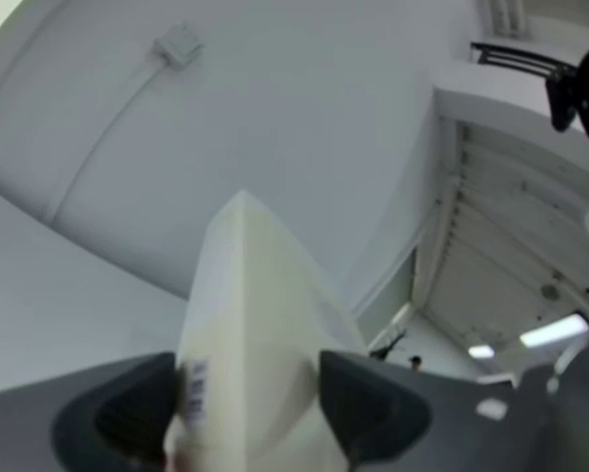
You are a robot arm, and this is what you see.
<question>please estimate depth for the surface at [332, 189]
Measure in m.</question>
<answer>0.803 m</answer>
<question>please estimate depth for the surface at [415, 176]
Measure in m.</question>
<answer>1.258 m</answer>
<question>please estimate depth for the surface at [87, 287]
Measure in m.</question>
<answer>0.244 m</answer>
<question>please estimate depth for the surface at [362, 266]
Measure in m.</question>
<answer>1.336 m</answer>
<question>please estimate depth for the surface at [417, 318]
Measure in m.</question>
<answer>4.115 m</answer>
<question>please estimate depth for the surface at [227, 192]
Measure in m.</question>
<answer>0.536 m</answer>
